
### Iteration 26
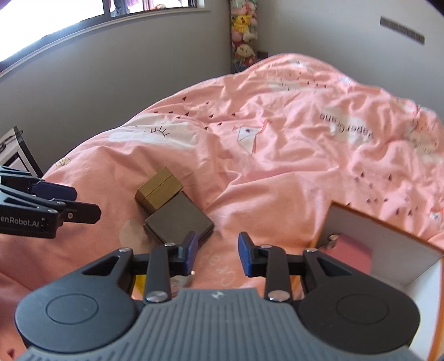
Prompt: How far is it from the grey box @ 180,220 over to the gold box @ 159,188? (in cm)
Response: 5.6

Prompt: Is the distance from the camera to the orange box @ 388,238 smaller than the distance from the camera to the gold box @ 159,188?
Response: Yep


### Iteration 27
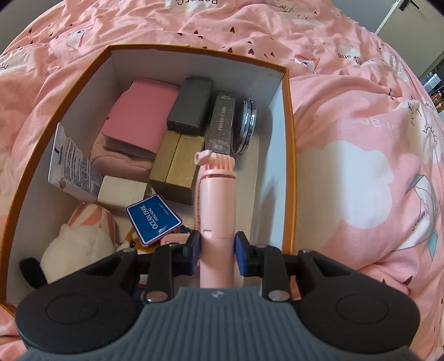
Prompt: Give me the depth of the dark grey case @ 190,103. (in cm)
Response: 20.6

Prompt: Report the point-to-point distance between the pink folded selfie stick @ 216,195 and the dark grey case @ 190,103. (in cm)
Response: 12.9

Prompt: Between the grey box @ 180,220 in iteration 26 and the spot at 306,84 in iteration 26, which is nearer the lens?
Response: grey box @ 180,220 in iteration 26


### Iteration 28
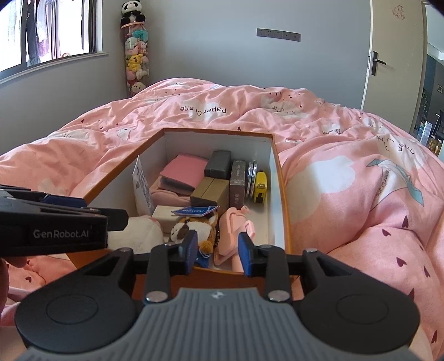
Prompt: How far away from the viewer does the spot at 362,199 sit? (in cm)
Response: 20.5

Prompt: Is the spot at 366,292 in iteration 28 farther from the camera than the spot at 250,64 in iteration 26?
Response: Nope

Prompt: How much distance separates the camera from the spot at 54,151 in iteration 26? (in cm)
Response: 101.5

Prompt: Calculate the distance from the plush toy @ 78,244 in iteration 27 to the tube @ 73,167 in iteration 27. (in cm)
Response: 7.0

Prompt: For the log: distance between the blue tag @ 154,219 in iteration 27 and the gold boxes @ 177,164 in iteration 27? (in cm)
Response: 5.8

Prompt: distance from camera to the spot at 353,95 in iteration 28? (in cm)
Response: 163.8

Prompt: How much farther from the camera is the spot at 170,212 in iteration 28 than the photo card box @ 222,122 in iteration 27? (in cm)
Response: 8.5

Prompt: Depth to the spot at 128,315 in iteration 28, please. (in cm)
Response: 4.5

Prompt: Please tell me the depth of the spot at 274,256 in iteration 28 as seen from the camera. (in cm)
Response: 8.5

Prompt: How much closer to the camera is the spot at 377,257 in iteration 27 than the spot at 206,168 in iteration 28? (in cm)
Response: 19.1

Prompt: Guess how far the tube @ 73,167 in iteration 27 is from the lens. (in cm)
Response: 15.6

